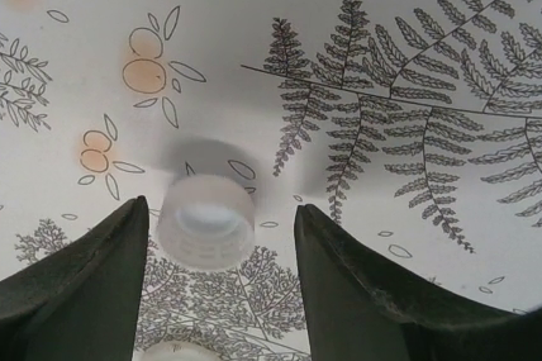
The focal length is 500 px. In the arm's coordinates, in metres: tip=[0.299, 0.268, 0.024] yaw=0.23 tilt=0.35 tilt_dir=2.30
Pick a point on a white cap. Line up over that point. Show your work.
White cap: at (203, 217)
Spot straight below the gripper: (224, 198)
Offset right in the image: about -0.006 m
Offset up in the image: about -0.006 m
Image right, in the arm's axes = (cos(yaw), sin(yaw)) = (cos(0.23), sin(0.23)) = (0.974, 0.228)
Image up, in the arm's axes = (-sin(yaw), cos(yaw)) = (-0.228, 0.974)
Move = offset right * image right + offset up * image up = -0.006 * (0.974, 0.228) + (-0.006) * (-0.228, 0.974) = (-0.004, -0.007) m
Goal = tip + move = (0.299, 0.268) + (-0.004, -0.007) = (0.295, 0.261) m
Length of the move = sqrt((-0.004)^2 + (-0.007)^2) = 0.008 m
Lined up before moving (within 0.02 m)? 0.008 < 0.02, so yes
